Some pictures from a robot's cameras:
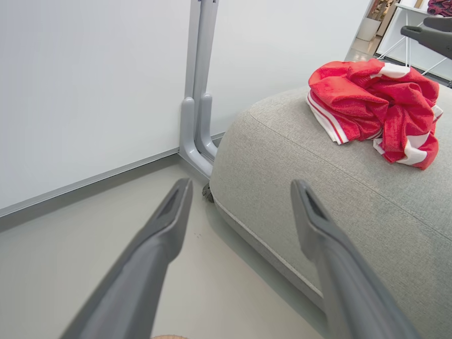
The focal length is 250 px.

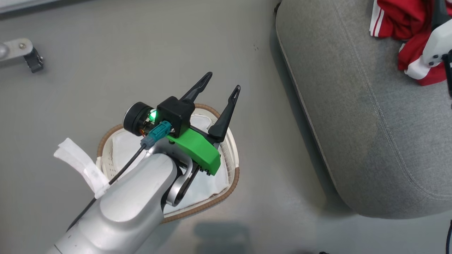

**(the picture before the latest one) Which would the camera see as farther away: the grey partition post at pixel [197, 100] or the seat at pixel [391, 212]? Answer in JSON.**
{"answer": "grey partition post"}

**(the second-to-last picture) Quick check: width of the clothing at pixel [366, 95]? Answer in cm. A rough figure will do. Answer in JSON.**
{"answer_cm": 12}

